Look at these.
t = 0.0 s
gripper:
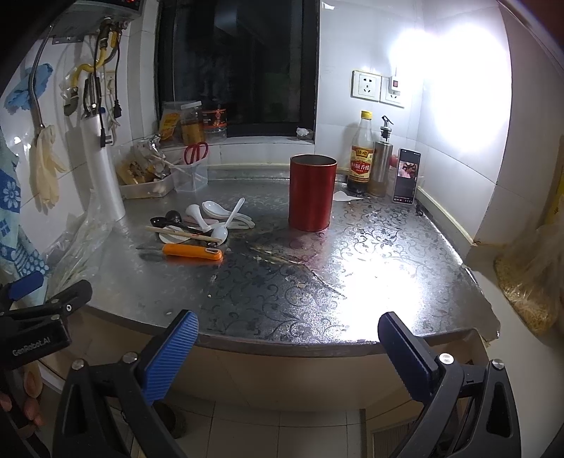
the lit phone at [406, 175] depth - 0.539 m
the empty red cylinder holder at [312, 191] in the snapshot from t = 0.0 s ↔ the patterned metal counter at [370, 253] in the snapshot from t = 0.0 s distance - 0.162 m
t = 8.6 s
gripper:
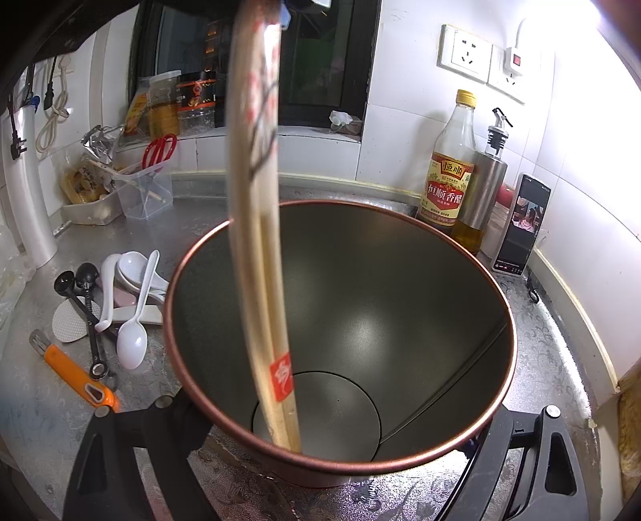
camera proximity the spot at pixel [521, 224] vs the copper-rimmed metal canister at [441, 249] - the copper-rimmed metal canister at [441, 249]
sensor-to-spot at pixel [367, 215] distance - 0.116 m
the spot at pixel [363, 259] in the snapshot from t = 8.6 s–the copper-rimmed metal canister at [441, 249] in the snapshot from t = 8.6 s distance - 0.040 m
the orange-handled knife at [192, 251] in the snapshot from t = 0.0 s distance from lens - 0.367 m
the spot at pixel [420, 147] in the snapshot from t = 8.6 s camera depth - 0.349 m
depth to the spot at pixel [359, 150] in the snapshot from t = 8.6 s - 0.369 m
